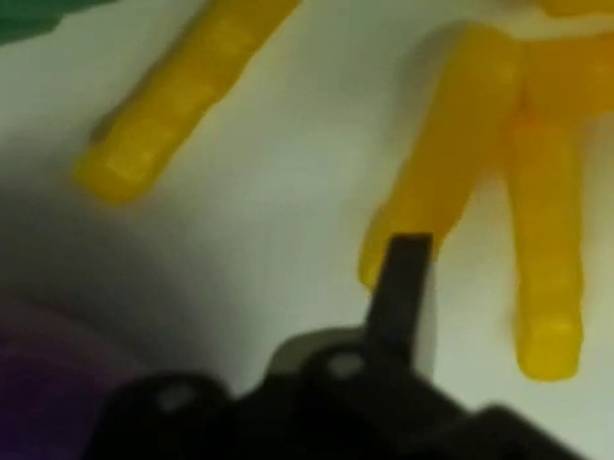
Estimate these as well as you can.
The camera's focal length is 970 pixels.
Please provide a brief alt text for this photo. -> Close-up of yellow sticks near a dark gripper
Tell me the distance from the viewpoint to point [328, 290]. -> Around 19.6cm.
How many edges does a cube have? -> A cube has twelve edges.
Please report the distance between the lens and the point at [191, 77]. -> Around 16.8cm.
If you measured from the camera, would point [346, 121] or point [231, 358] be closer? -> Point [346, 121].
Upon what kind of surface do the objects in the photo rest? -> A plain, pale surface
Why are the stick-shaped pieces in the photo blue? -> The stick-shaped pieces are not blue but yellow to orange.
